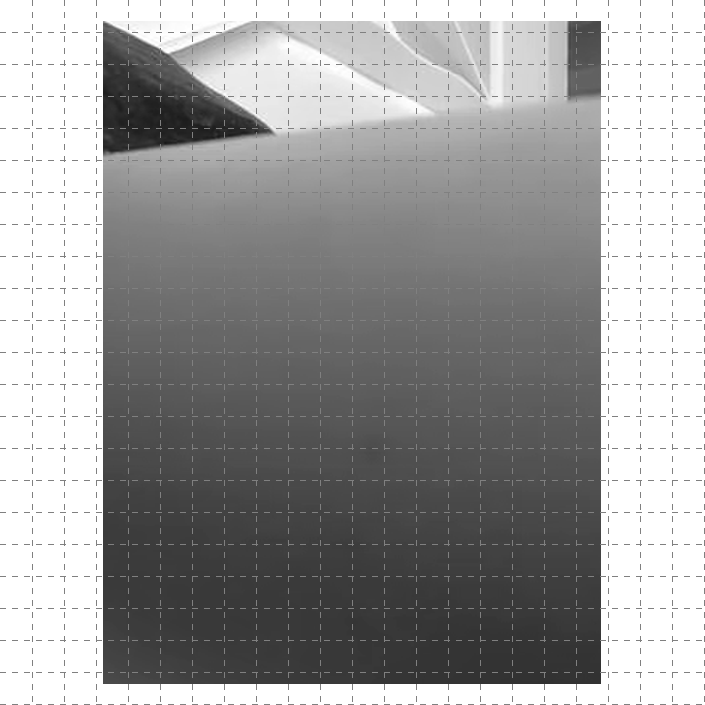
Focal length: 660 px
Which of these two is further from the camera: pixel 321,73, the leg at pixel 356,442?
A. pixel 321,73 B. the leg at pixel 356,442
A.
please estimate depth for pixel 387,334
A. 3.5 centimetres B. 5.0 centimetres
B.
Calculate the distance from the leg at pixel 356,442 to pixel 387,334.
0.8 centimetres
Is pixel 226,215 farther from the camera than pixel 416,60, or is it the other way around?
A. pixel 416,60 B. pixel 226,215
A.
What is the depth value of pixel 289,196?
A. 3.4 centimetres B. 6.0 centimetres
B.
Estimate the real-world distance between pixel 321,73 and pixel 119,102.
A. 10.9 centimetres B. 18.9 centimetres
B.
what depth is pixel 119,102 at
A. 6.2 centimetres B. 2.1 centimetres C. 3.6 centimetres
A.
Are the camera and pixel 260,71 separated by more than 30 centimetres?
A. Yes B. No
B.
